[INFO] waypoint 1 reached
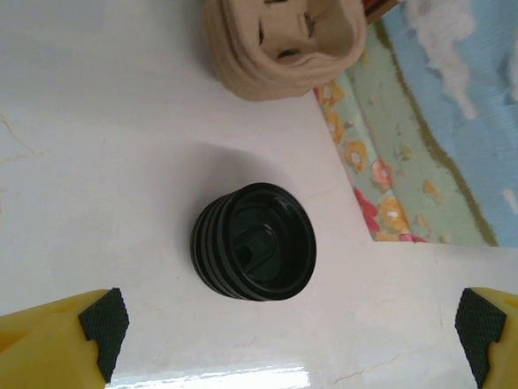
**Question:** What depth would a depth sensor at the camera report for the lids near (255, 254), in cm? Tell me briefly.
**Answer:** Approximately 27.7 cm.

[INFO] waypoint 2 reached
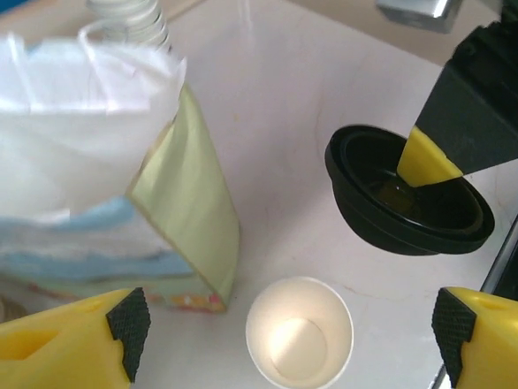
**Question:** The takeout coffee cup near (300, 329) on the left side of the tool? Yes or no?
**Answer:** no

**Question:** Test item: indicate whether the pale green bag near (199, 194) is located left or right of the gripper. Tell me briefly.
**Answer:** Left.

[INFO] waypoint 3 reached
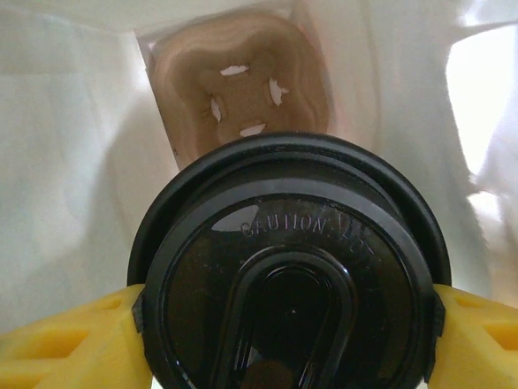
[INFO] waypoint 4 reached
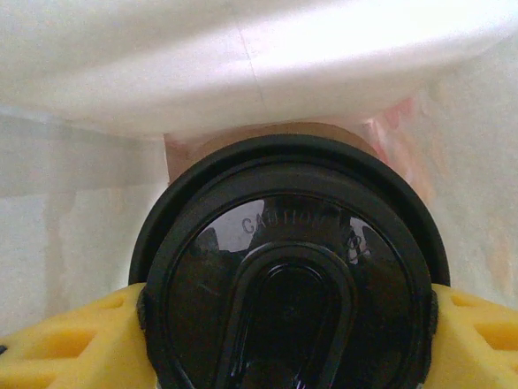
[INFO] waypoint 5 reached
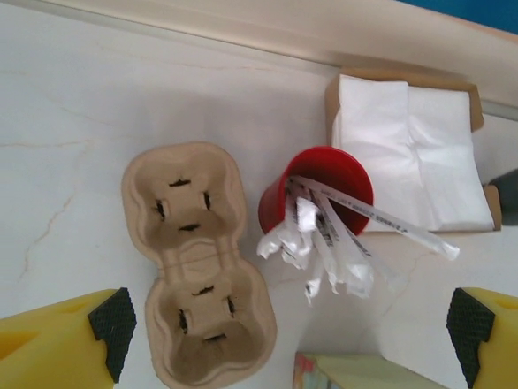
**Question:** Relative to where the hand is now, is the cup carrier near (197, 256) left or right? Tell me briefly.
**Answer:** Left, I think.

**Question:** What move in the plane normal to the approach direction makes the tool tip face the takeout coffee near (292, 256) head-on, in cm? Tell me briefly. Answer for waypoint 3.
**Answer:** Correction is 0.1 cm right and 2.0 cm up.

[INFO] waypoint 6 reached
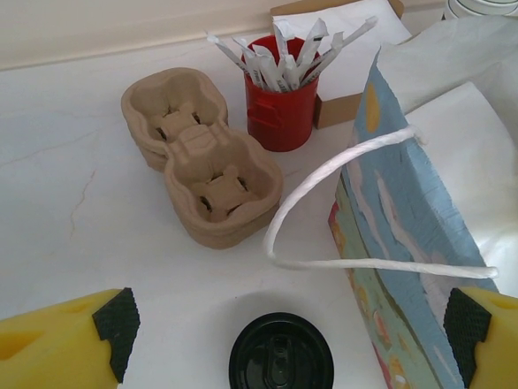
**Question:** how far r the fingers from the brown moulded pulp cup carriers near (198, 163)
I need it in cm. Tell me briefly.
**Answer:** My estimate: 29.2 cm.

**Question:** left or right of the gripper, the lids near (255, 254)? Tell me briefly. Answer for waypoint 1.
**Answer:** I'm going with left.

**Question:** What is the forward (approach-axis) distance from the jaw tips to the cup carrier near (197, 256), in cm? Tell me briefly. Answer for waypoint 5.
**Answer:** It's 17.3 cm.

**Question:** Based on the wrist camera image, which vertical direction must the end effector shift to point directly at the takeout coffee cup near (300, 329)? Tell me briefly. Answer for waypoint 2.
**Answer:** Down.

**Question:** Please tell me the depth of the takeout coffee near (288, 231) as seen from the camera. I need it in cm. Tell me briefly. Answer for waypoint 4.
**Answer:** The depth is 8.2 cm.

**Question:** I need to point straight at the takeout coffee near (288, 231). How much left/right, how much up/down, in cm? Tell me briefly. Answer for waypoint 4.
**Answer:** Jog 0.0 cm left and 2.5 cm up.

